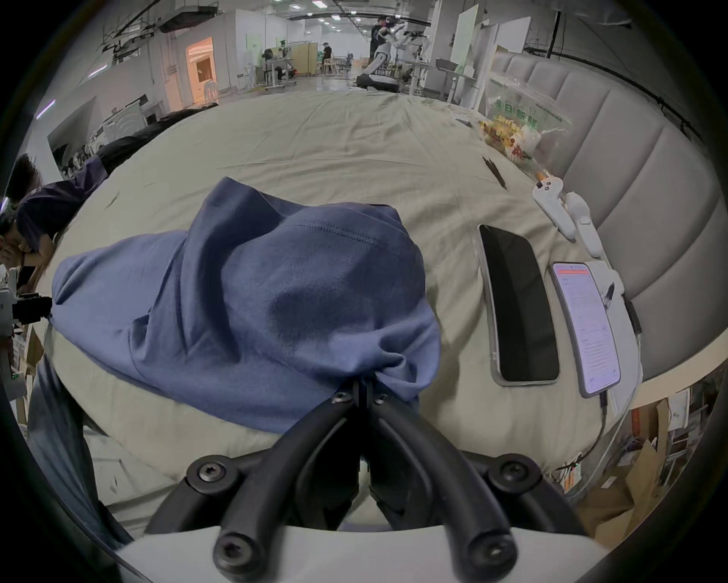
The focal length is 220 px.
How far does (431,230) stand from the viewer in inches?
8.00

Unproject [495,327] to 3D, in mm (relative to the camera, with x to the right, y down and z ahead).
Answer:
(104, 28, 149)

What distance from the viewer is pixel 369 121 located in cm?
36.9

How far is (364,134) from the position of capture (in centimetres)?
32.1

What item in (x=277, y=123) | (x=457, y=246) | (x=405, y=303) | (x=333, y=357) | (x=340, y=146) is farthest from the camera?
(x=277, y=123)

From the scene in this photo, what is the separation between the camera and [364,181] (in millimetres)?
238

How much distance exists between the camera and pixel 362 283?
0.12 m

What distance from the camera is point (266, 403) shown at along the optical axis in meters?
0.11

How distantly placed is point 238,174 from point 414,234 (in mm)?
253

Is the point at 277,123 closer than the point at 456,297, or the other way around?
the point at 456,297

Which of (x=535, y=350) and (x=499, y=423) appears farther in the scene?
(x=535, y=350)

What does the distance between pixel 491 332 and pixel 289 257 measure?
157mm

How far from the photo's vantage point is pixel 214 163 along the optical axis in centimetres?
26.0

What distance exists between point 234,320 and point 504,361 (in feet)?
0.62

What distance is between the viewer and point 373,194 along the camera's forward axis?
22.4 centimetres

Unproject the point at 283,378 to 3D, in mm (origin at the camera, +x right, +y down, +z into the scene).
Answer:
(-47, 50, 112)

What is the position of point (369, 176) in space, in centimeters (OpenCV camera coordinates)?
(0.6, -14.4, 24.4)

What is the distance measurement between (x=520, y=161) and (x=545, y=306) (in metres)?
0.38

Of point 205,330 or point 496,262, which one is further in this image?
point 496,262

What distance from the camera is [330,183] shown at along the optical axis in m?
0.23

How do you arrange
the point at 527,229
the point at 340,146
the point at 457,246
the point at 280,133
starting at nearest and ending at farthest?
1. the point at 457,246
2. the point at 527,229
3. the point at 340,146
4. the point at 280,133

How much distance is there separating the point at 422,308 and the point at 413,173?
21.1cm

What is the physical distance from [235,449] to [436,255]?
0.22 metres
